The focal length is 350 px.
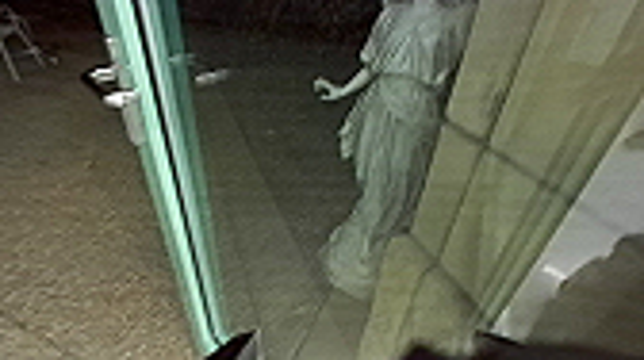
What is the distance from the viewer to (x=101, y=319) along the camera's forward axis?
4.004 ft

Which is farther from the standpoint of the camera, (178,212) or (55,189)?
(55,189)

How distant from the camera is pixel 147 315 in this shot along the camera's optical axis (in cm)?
124.0

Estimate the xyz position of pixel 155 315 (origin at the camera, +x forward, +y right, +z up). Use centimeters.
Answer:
(124.2, -59.6, -49.0)

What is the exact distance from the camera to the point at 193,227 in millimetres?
838

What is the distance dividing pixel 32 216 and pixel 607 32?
2125 mm

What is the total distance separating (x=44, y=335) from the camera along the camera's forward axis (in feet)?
3.82

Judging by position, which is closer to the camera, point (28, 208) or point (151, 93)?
point (151, 93)

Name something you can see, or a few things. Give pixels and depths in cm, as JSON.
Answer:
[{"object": "handle", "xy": [124, 93], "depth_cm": 59.4}, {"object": "door", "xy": [166, 158], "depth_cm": 68.3}]

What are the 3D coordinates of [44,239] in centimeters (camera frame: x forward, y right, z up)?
(152.4, -122.3, -26.3)

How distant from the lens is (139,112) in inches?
24.03

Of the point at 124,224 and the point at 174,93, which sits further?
the point at 124,224

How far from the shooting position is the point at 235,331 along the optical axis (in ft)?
3.38

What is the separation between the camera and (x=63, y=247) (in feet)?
4.91

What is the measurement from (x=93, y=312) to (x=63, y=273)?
0.27 metres

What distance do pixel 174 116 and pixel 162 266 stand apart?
0.99 meters

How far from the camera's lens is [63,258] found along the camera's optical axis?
144.5 centimetres
